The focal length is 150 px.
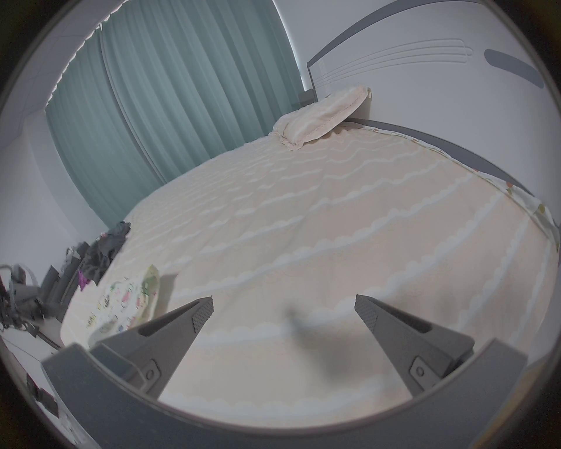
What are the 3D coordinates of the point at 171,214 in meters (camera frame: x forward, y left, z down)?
(0.496, 0.410, -0.039)

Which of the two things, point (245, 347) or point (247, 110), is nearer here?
point (245, 347)

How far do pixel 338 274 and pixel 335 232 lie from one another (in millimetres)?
62

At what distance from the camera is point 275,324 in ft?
0.449

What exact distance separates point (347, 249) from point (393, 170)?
0.221 meters

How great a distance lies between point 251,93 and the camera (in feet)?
3.625

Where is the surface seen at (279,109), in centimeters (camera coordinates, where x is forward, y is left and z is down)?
(127.3, 0.7, -113.4)

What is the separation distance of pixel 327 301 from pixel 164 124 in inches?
72.65

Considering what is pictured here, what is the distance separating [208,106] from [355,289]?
5.467 ft

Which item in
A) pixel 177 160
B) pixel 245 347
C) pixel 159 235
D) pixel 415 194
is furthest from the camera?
pixel 177 160

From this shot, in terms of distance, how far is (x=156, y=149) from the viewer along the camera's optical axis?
1.207m

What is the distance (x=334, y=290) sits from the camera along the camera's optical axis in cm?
14.4

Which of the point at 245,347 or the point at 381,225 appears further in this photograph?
the point at 381,225

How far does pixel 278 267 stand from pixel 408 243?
6.47 inches

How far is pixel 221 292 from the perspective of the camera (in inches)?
7.39

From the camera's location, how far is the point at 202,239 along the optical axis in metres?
0.295

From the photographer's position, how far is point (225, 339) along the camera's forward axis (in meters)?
0.137

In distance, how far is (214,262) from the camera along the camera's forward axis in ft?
0.773

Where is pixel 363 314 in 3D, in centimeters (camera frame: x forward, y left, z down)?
(8.2, -5.4, 5.8)

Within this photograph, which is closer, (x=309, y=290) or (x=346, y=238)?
(x=309, y=290)

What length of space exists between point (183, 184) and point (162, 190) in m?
0.419

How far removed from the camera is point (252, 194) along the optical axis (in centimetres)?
36.3

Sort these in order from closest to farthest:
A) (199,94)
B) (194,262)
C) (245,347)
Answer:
1. (245,347)
2. (194,262)
3. (199,94)
